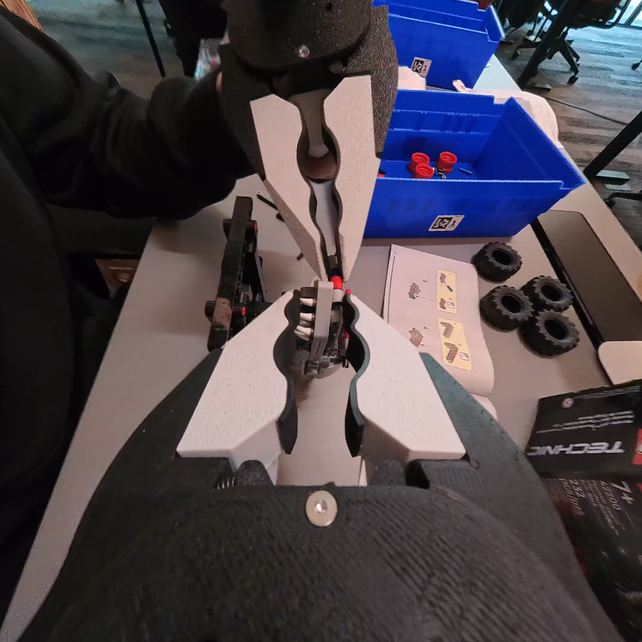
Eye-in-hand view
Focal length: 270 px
Input: Which one is closer up, the dark sleeve near (x=104, y=156) or the grey sub-assembly near (x=321, y=323)? Return JSON.
Output: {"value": "grey sub-assembly"}
Input: How far off is the open instruction booklet near (x=434, y=305) from whoever took this picture? Give it in centimeters. Return JSON.
Output: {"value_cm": 34.9}
Input: Q: distance between the blue bin near (x=469, y=208) and the dark sleeve near (x=104, y=156)? Give it in centimeters. Return JSON.
Output: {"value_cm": 42.5}
Input: Which is farther out, pixel (x=49, y=615) or the blue bin near (x=469, y=208)? Return JSON.
Output: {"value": "blue bin near (x=469, y=208)"}
Input: I'm checking: pixel (x=423, y=245) further than 20 centimeters from the camera? Return JSON.
Output: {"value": true}
Input: How much is the distance from pixel (x=423, y=245) to the open instruction booklet near (x=434, y=305)? Give it in centimeters. Return JSON.
Output: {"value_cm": 10.6}
Input: Need depth of pixel (x=426, y=378) from the camera. Give it in centimeters. Return JSON.
Output: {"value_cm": 8.2}
